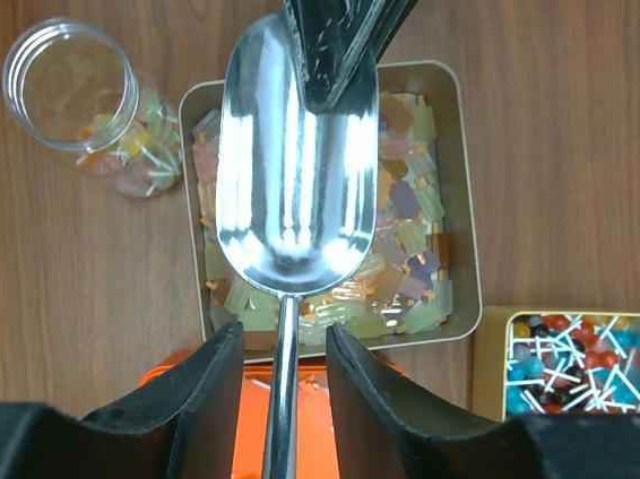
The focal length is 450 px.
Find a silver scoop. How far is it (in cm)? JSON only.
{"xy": [296, 168], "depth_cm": 15.7}
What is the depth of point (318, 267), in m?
0.154
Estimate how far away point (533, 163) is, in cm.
34.4
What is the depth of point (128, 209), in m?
0.341
